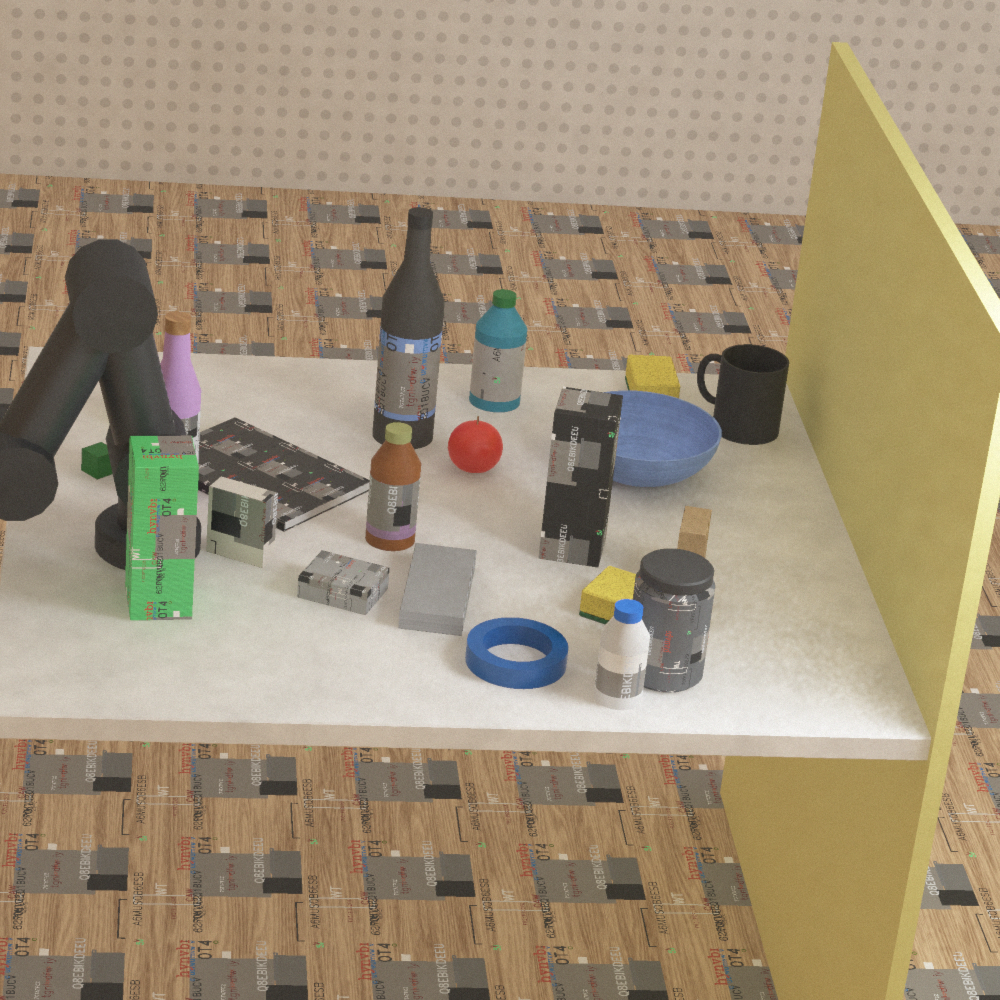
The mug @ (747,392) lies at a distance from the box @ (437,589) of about 2.0 ft.
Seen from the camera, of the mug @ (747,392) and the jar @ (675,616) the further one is the mug.
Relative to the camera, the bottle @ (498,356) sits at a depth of 11.9 ft.
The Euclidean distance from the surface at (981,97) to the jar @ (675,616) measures 10.8 ft.
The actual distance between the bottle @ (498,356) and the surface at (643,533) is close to 1.2 ft.
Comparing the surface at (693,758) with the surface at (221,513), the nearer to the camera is the surface at (221,513).
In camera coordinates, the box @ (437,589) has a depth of 10.5 ft.
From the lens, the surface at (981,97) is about 19.9 ft away.
